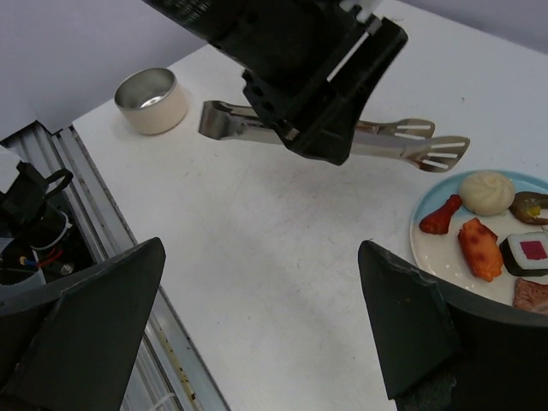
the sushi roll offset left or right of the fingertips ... right: 27 cm
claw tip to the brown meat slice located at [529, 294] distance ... 34 cm
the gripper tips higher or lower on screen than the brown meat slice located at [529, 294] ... higher
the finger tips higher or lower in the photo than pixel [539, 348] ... higher
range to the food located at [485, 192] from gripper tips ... 35 cm
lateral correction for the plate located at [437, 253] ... right
